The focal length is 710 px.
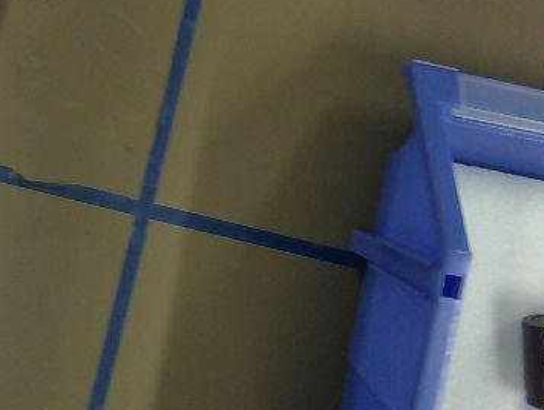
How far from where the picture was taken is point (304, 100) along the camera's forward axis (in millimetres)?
444

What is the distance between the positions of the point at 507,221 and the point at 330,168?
11.9 cm

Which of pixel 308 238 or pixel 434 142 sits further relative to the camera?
pixel 308 238

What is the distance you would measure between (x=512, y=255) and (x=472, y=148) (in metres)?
0.082

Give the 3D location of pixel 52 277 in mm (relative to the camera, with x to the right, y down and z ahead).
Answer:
(-135, 45, 428)

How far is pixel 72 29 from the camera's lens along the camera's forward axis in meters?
0.414

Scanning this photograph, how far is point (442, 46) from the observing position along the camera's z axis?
17.94 inches

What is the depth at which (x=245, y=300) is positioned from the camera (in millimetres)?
452

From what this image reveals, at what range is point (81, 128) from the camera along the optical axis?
16.58 inches

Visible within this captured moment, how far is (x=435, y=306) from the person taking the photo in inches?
13.37

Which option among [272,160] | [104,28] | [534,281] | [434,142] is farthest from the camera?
[534,281]

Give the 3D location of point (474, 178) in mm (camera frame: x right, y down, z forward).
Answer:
(127, -17, 461)

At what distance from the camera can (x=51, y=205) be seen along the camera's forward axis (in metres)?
0.423

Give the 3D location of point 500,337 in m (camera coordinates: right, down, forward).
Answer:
(0.146, 0.085, 0.475)

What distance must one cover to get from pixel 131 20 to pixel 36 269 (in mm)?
163

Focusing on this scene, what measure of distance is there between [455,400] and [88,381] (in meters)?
0.237

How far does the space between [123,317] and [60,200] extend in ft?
0.272

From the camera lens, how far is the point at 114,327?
439 mm

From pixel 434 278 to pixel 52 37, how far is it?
256 millimetres

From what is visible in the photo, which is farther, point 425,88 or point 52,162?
point 52,162

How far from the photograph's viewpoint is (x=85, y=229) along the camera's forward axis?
0.428 meters

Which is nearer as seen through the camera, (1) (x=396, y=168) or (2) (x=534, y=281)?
(1) (x=396, y=168)

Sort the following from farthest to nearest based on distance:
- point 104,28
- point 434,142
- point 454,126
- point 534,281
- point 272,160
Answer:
point 534,281 > point 272,160 > point 104,28 > point 454,126 > point 434,142
